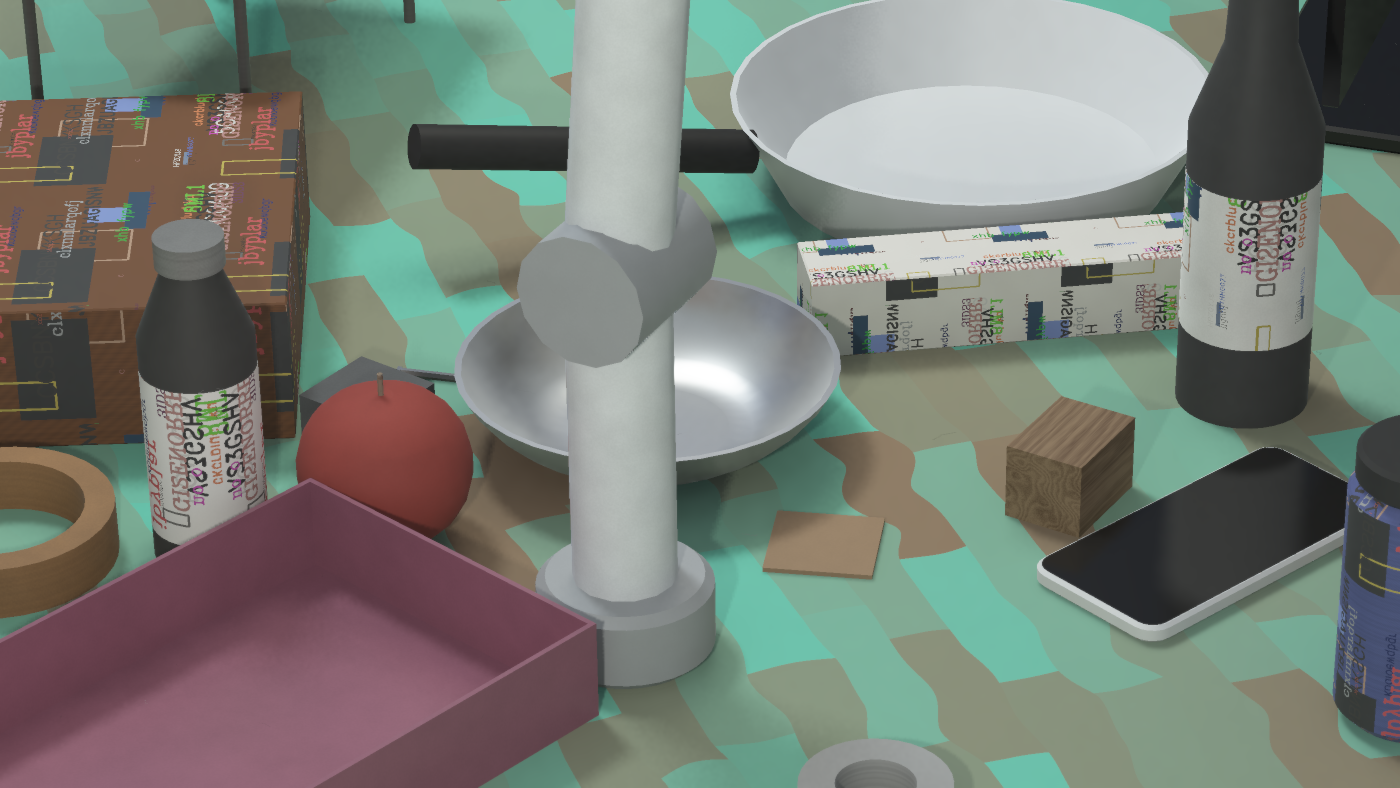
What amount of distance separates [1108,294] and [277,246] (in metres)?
0.384

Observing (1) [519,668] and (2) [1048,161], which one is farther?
(2) [1048,161]

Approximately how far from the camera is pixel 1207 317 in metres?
1.939

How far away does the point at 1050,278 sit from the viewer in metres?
2.015

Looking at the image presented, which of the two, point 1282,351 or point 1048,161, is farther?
point 1048,161

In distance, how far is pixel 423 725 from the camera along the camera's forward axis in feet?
5.530

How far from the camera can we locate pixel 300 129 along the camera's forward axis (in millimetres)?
2085

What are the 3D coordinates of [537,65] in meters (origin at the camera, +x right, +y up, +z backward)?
(-0.085, 0.173, -2.293)

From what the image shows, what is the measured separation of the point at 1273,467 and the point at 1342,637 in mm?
187

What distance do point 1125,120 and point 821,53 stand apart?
15.9 cm

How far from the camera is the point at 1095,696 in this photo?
177.5 centimetres

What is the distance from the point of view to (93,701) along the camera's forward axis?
5.824ft

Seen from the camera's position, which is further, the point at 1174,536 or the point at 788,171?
the point at 788,171

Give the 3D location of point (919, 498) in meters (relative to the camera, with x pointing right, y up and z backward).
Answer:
(0.096, -0.046, -1.910)

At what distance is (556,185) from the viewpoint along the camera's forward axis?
85.56 inches

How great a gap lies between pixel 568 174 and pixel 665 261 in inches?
2.00

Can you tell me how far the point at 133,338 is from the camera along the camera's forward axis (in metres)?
1.932
